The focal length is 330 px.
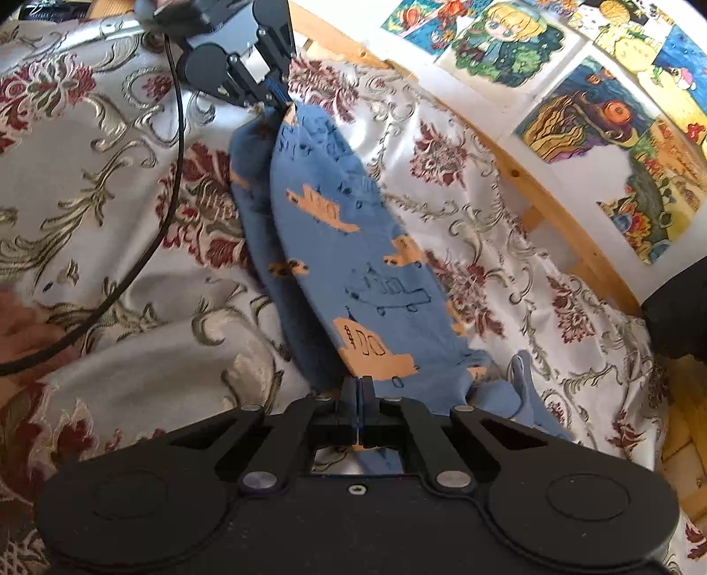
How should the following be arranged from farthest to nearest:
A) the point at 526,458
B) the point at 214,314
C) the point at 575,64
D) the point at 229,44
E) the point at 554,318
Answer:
1. the point at 575,64
2. the point at 554,318
3. the point at 229,44
4. the point at 214,314
5. the point at 526,458

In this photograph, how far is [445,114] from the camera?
643 millimetres

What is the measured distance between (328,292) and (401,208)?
0.30 m

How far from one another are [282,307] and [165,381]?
0.10 metres

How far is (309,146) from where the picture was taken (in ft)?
1.11

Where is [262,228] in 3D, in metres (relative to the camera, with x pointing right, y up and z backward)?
(-0.076, 0.062, -0.251)

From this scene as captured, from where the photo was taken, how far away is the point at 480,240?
19.61 inches

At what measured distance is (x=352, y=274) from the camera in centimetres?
27.8

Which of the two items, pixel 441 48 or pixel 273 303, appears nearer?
pixel 273 303

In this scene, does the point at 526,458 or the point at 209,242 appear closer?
the point at 526,458

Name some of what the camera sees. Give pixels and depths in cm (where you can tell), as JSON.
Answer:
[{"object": "bedspread", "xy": [111, 221], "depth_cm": 15.6}, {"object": "black cable", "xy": [176, 185]}, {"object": "pants", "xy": [354, 266], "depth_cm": 28.8}, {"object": "wooden bed rail", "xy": [544, 195], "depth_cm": 70.8}]

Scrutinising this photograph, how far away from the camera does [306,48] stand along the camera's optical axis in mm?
542

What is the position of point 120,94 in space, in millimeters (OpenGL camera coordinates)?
(-218, 194, -196)

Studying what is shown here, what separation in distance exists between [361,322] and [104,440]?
0.18 metres

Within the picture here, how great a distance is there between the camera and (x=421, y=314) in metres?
0.29

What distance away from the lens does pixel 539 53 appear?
62.0 centimetres

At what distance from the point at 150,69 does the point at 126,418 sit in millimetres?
334

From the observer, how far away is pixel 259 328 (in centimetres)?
17.9
